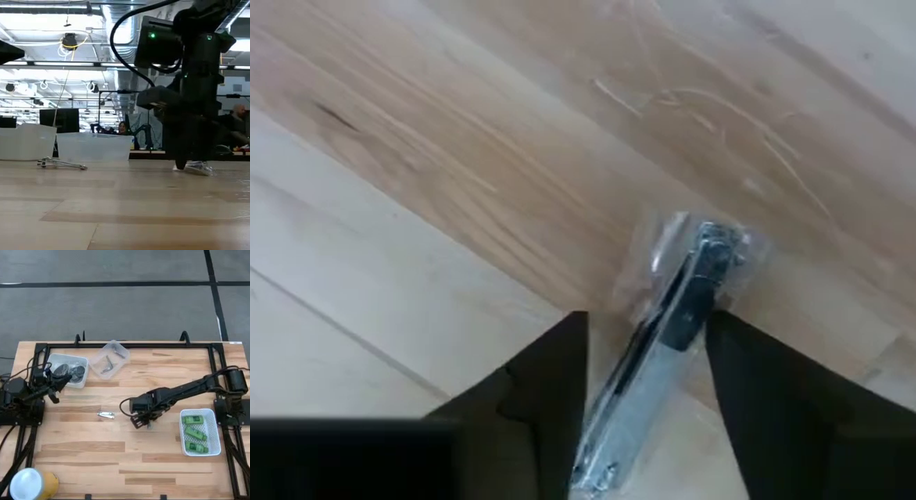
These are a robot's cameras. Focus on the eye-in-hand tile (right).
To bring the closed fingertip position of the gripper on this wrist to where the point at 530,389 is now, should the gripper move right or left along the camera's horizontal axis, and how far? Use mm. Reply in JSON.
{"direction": "left", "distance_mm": 24}

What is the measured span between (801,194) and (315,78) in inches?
4.04

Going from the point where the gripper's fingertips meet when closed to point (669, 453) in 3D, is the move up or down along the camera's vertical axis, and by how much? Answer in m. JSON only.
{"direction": "down", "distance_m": 0.030}

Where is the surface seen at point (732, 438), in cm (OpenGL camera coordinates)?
(3.0, -3.8, -8.9)

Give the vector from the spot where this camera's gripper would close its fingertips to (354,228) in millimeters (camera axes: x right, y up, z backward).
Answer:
(-70, 24, -1)

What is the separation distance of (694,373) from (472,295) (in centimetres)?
5.4

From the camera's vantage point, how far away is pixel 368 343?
0.120 m

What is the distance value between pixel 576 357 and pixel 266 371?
101 millimetres

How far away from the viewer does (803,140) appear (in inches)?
3.20

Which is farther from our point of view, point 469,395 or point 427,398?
point 427,398

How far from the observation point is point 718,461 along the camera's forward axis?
0.108 meters

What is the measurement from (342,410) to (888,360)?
0.462 feet

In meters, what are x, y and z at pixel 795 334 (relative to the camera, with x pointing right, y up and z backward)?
(0.046, -0.018, -0.094)

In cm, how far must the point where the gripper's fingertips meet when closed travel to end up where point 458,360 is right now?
5.0

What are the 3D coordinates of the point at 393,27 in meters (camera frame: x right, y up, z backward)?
(-0.037, 0.044, -0.091)

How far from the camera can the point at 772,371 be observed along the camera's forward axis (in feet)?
0.237

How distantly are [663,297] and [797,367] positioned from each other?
3.0 cm

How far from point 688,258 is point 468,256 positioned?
0.050 metres

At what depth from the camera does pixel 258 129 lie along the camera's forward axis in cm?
10.5

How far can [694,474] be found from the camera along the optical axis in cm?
11.0

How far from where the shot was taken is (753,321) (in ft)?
0.307

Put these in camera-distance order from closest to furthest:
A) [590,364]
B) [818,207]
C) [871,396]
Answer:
[871,396], [818,207], [590,364]

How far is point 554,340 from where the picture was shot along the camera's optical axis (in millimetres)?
87

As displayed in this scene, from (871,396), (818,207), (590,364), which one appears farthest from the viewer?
(590,364)

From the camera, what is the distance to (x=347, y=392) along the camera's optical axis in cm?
12.8

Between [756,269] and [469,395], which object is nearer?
[469,395]

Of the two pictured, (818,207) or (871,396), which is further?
(818,207)
